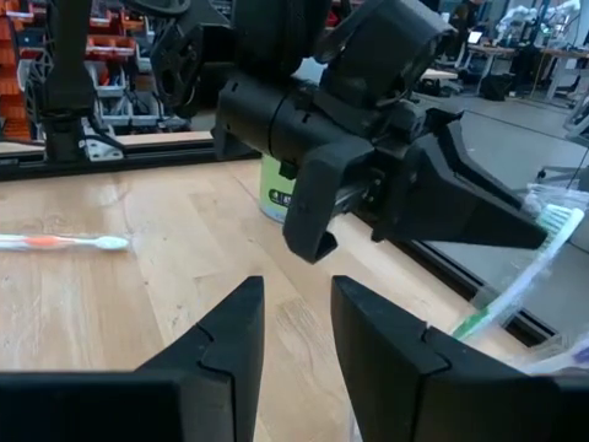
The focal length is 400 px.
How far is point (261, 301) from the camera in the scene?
89 millimetres

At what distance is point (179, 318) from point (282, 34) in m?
0.248

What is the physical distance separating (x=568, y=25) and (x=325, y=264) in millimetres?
5951

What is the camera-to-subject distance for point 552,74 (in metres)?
5.316

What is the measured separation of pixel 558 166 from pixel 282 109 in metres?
3.885

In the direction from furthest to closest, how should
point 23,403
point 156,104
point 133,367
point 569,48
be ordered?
point 569,48, point 156,104, point 133,367, point 23,403

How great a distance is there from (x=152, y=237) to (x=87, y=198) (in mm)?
142

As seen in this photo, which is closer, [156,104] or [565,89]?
[156,104]

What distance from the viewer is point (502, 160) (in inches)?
139.91

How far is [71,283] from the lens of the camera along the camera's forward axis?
1.212ft

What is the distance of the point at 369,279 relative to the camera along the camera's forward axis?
0.437 metres

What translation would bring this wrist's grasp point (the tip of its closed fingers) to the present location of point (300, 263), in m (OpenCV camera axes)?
(0.005, 0.028, 0.338)

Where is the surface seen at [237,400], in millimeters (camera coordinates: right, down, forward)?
(-9, 28, 61)

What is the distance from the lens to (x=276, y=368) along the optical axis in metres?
0.316

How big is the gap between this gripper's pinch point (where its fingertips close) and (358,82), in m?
0.139

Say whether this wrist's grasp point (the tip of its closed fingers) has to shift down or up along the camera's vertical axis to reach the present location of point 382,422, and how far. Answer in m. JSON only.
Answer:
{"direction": "down", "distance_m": 0.018}

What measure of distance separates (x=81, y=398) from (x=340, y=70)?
8.15 inches

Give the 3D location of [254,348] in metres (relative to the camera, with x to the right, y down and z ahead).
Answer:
(-0.008, 0.025, 0.077)

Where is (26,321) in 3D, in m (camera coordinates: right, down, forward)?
(-0.231, 0.086, 0.320)

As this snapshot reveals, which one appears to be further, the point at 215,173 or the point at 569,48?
the point at 569,48

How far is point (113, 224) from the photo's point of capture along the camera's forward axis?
0.474m

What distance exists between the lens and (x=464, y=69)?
5383mm

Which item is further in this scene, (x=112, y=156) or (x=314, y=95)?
(x=112, y=156)

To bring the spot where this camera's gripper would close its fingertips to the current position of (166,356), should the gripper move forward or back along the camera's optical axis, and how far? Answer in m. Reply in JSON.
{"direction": "back", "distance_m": 0.048}

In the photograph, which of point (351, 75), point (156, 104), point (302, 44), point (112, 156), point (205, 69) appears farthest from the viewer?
point (156, 104)

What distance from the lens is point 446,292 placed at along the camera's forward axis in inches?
16.95

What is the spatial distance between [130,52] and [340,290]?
218.5cm
